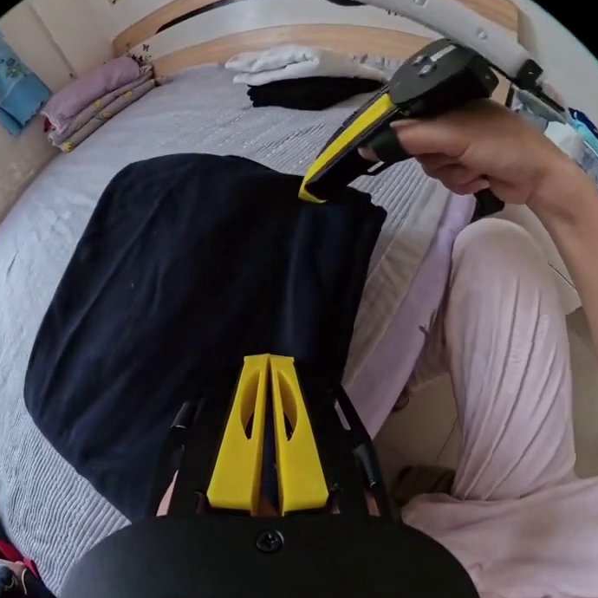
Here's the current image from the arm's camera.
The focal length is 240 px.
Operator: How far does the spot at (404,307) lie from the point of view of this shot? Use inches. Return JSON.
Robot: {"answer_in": 12.0}
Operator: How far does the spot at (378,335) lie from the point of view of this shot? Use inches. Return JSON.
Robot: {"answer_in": 11.4}
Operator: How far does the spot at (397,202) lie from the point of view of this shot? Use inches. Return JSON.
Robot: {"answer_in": 14.6}
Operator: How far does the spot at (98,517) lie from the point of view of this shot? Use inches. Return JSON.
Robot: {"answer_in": 6.5}
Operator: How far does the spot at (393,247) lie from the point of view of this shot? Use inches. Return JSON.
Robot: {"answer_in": 13.2}
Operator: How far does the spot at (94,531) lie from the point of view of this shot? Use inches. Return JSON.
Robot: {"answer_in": 6.0}
